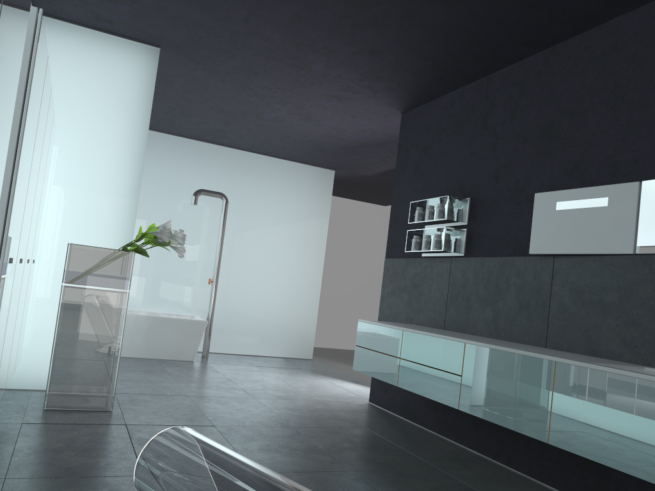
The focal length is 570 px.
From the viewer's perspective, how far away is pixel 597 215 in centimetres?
437

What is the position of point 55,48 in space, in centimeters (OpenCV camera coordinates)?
(-278, -214, 580)

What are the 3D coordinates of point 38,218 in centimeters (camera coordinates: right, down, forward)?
(-245, -33, 480)

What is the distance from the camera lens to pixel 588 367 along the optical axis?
346 centimetres

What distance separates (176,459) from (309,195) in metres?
9.75

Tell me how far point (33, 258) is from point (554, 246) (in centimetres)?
442

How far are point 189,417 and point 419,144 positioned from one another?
4.14m

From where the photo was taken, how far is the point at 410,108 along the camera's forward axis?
7228mm

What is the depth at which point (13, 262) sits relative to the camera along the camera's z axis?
323 cm

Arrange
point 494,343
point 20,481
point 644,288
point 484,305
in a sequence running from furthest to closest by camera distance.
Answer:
point 484,305 → point 494,343 → point 644,288 → point 20,481

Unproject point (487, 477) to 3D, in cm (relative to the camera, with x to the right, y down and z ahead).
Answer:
(129, 177, 457)

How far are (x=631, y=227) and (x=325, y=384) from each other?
5151 millimetres

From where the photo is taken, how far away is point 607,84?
4537 mm

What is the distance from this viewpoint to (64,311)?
5100 millimetres

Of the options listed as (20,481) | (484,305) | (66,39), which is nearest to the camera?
(20,481)

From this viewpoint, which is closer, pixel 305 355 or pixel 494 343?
pixel 494 343

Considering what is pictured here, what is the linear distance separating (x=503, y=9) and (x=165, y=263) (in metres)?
7.16

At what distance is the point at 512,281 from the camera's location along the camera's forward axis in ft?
17.0

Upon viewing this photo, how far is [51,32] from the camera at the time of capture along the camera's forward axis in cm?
579

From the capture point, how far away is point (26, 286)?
456 cm

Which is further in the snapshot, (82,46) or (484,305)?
(82,46)

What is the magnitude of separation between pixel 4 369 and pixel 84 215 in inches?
101

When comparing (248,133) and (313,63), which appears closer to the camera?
(313,63)
